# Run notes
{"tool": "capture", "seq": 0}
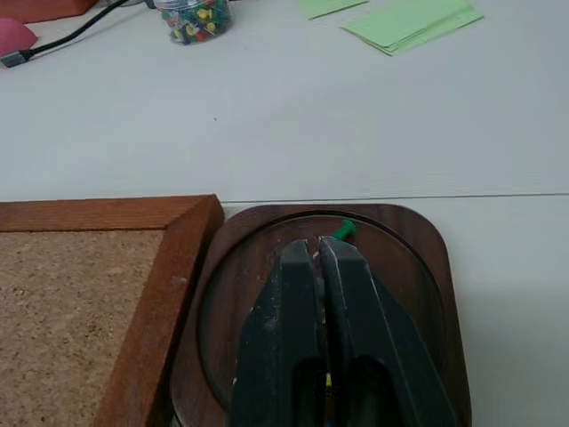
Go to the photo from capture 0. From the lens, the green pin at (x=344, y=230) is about 13 cm away.
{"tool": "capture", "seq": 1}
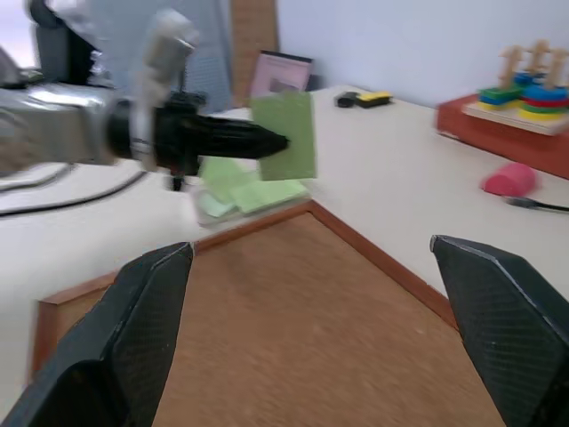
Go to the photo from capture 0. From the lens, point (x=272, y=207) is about 15 cm away.
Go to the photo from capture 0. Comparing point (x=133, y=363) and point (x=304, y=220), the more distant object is point (x=304, y=220).
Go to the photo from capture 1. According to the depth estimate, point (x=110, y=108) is 27 cm from the camera.
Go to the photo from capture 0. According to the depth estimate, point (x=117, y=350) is 12 cm from the camera.
